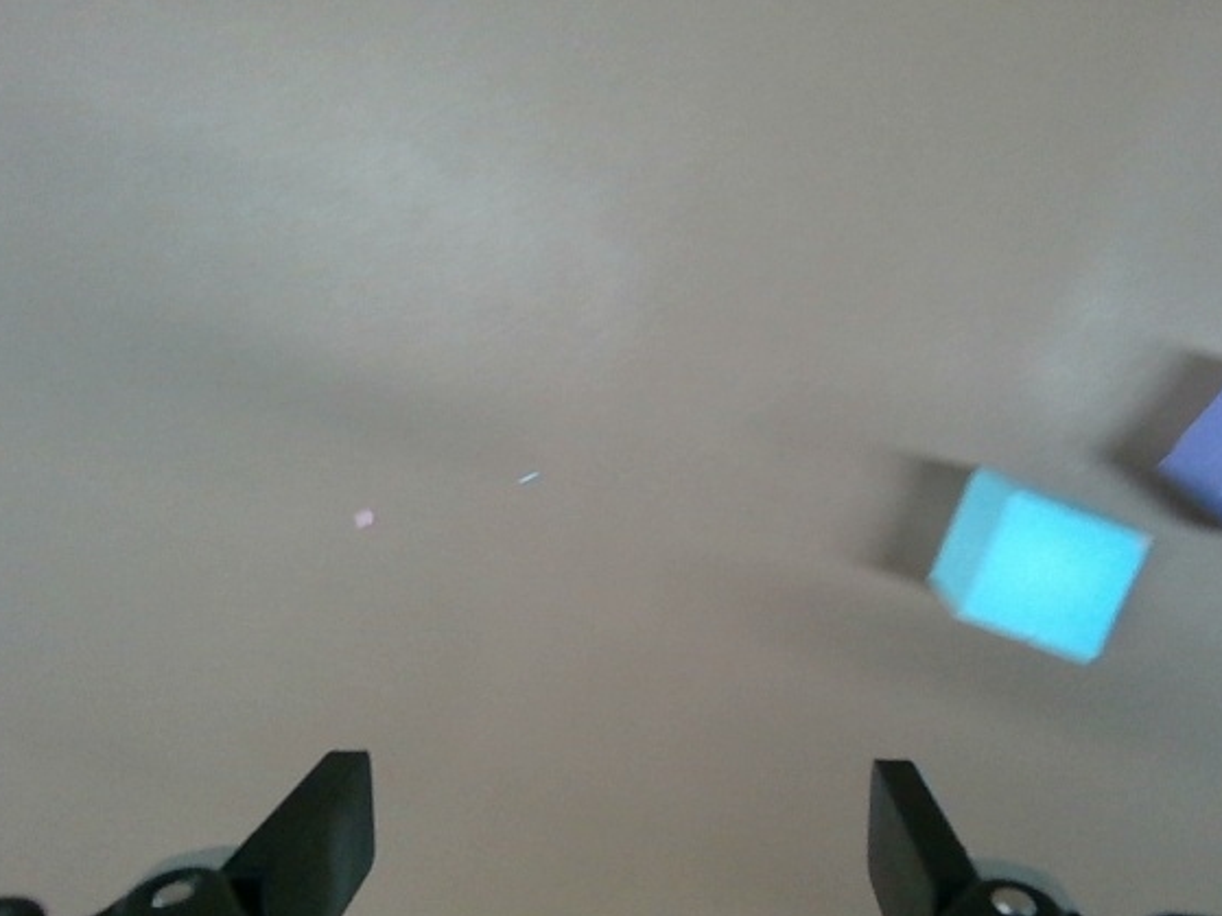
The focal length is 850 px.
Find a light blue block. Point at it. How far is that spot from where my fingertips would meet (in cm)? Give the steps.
Where the fingertips would meet: pixel (622, 801), depth: about 16.4 cm
Light blue block: pixel (1030, 569), depth: about 35.9 cm
Ahead = object depth - fingertip depth = 35.9 - 16.4 = 19.5 cm
Right of the fingertips: about 16.1 cm
Down from the fingertips: about -2.5 cm
Distance = sqrt(ahead^2 + right^2 + down^2) = sqrt(19.5^2 + 16.1^2 + (-2.5)^2) = 25.4 cm
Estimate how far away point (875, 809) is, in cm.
14.8
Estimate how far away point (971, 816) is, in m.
0.445
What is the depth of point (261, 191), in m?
0.403
